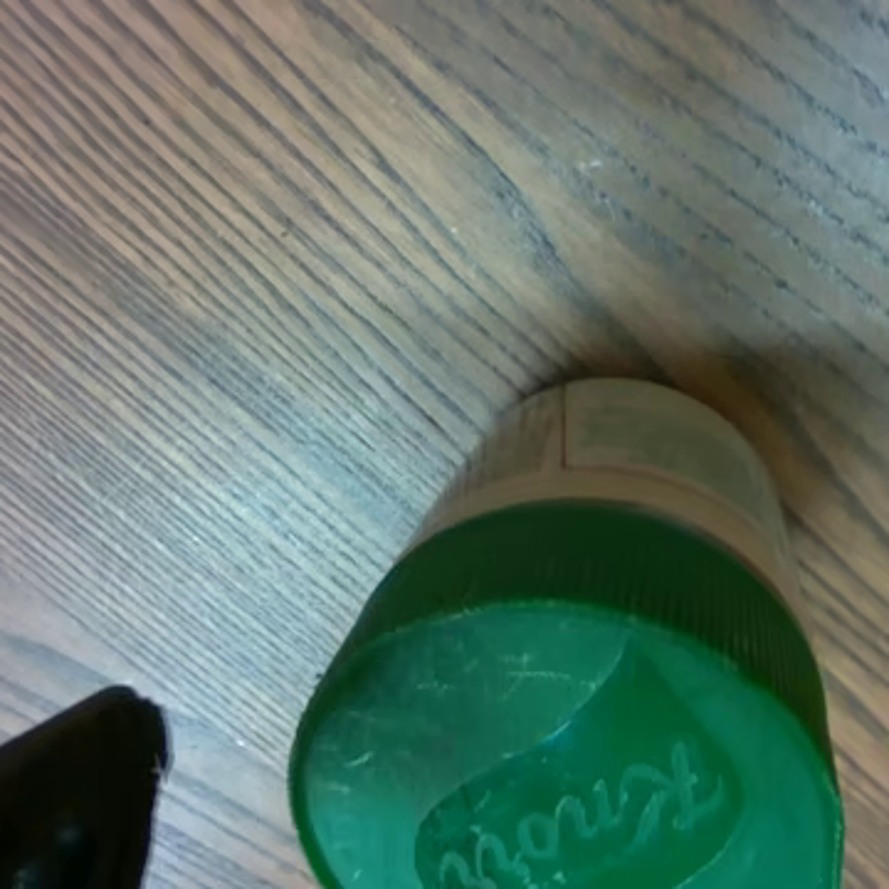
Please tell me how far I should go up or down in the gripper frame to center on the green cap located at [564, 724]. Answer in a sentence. In the end effector frame, the vertical misalignment between the approach axis and the green cap located at [564, 724] is 0.4 inches up.
